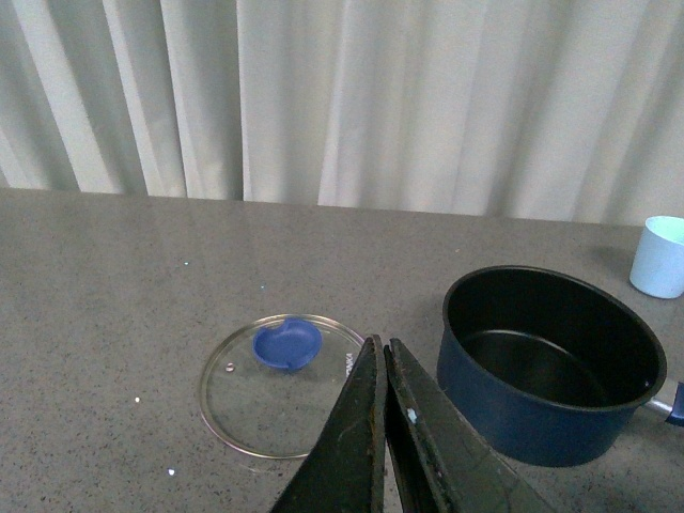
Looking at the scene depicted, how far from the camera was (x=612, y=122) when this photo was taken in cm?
60.6

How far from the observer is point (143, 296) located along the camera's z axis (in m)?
0.51

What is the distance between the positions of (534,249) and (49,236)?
71.5 cm

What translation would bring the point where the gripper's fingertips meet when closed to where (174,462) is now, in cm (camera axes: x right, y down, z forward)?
(-13.7, 13.3, 22.5)

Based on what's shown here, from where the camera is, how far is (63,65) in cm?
63.1

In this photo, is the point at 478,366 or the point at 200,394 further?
the point at 200,394

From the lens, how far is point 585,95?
22.56 inches

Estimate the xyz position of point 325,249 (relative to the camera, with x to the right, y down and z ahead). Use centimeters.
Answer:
(-2.2, -1.9, 60.4)

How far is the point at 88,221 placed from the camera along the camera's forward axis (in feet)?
2.21

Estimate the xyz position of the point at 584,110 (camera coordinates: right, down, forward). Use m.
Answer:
(0.335, -0.210, 0.583)

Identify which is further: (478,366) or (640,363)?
(640,363)

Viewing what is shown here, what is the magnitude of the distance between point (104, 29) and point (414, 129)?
0.47 m

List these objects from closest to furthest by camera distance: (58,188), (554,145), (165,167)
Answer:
(554,145), (165,167), (58,188)

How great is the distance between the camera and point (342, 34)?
563mm

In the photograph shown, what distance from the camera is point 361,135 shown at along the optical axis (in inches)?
25.47

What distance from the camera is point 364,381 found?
0.08 metres

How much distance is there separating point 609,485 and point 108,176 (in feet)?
2.64

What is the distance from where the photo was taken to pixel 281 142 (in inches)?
26.00

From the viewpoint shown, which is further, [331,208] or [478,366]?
[331,208]

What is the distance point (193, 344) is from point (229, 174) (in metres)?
0.37

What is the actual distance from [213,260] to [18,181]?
1.527ft

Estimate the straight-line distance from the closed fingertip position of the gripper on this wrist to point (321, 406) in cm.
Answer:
29.3

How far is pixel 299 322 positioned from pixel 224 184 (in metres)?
0.41

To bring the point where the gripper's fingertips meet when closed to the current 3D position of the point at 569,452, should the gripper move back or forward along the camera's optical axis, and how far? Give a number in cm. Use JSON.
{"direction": "forward", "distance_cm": 21.2}

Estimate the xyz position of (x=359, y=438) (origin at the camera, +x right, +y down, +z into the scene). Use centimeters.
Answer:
(0.3, 2.7, 6.6)

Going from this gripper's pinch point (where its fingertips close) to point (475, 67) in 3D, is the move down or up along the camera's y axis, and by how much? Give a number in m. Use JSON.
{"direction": "up", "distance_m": 0.281}

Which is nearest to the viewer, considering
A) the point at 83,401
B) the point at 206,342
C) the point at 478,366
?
the point at 478,366
